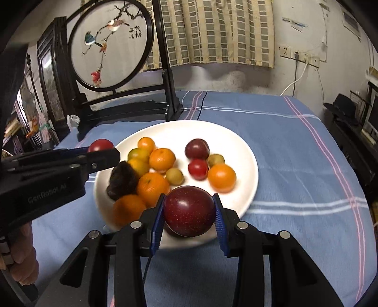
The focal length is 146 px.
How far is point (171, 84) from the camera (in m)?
0.32
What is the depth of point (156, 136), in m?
0.30
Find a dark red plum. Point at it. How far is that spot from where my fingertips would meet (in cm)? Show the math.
Where the fingertips would meet: at (191, 200), depth: about 12.9 cm
Dark red plum: at (188, 210), depth: about 9.1 cm
Forward = object depth - fingertip depth = 9.1 - 12.9 = -3.8 cm
Right of the fingertips: about -0.2 cm
Down from the fingertips: about -0.4 cm
Straight-line distance = sqrt(forward^2 + right^2 + down^2) = sqrt((-3.8)^2 + (-0.2)^2 + (-0.4)^2) = 3.8 cm
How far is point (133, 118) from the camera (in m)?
0.42
